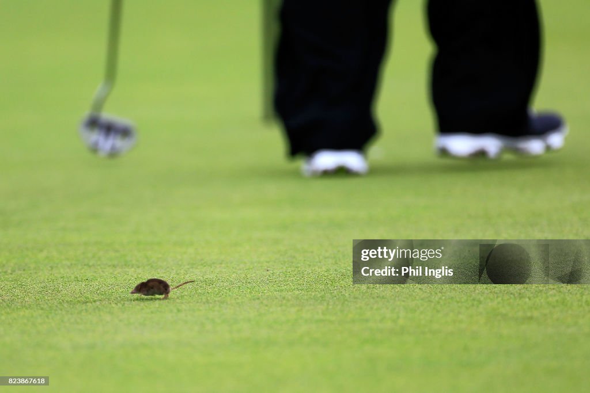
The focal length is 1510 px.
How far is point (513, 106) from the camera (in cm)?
290.6
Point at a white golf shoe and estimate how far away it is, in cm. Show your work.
Position in the image: (496, 144)
Opposite edges: (436, 149), (567, 132)
Size in pixels = sqrt((567 - 436)^2 + (149 - 132)^2) = 132 px
True size ≈ 25.9 cm
Depth = focal length * true size / size in pixels = 1510 * 25.9 / 132 = 296.3 cm
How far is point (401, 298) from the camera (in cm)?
163.0
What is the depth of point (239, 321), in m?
1.57
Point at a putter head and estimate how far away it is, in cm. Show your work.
Position in the image: (107, 134)
Opposite edges: (79, 127), (136, 141)
Size in pixels = sqrt((136 - 79)^2 + (141 - 127)^2) = 59 px
True size ≈ 12.3 cm
Depth = focal length * true size / size in pixels = 1510 * 12.3 / 59 = 314.8 cm
